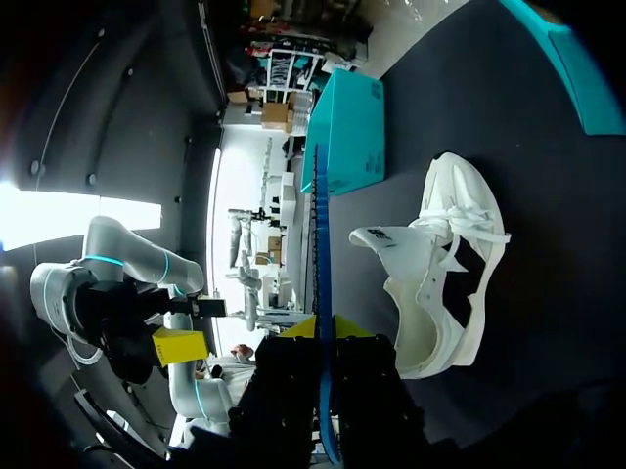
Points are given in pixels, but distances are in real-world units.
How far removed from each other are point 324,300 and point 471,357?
24.2 centimetres

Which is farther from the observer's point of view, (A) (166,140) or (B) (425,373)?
(A) (166,140)

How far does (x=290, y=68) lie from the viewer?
8.179ft

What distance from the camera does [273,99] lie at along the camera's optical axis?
366.4cm

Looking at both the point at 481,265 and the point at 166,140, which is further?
the point at 166,140

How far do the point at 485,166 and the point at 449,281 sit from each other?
16.2 centimetres

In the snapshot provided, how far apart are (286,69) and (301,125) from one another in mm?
1379

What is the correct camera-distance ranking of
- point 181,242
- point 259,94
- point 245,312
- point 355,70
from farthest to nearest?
1. point 181,242
2. point 259,94
3. point 355,70
4. point 245,312

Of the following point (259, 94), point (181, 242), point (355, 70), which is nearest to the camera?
point (355, 70)

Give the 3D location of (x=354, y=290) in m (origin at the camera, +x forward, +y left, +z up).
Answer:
(0.590, -0.082, -0.147)

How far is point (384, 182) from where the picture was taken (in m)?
0.45

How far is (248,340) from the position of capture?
4.48 metres

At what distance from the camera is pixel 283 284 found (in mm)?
4379

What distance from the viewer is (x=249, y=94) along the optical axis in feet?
11.51

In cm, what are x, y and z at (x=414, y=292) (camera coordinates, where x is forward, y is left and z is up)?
(22.3, -10.4, -6.2)

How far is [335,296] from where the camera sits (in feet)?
2.45

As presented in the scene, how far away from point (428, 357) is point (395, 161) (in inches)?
14.87

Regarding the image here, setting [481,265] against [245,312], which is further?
[245,312]

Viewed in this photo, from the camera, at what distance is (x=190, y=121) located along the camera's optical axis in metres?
3.50

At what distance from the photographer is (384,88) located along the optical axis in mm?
422

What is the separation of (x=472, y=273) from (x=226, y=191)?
4.96 m

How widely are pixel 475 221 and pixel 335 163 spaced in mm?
314

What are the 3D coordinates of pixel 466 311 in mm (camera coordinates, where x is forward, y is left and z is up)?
(178, -153, -77)
